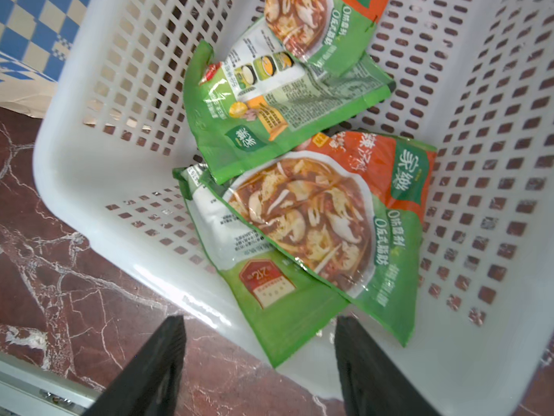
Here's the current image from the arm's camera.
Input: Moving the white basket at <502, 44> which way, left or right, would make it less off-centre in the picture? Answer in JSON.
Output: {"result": "left"}
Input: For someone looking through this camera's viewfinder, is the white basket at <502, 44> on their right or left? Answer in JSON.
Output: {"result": "right"}
